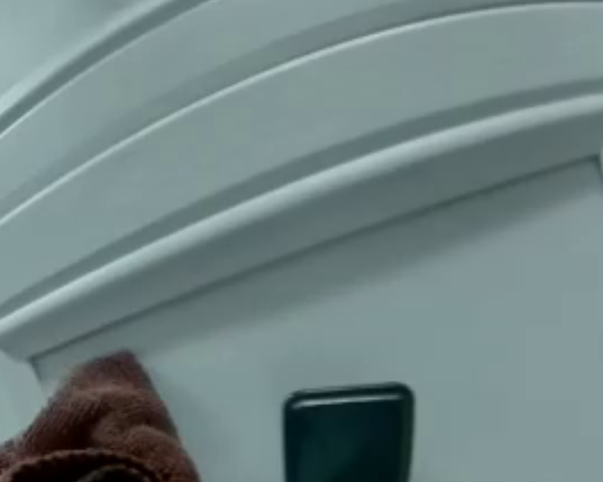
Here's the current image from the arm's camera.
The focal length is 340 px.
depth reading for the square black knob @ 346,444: 7.4 cm
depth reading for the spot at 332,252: 9.9 cm
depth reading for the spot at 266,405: 9.1 cm
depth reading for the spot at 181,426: 8.9 cm
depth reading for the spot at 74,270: 9.0 cm
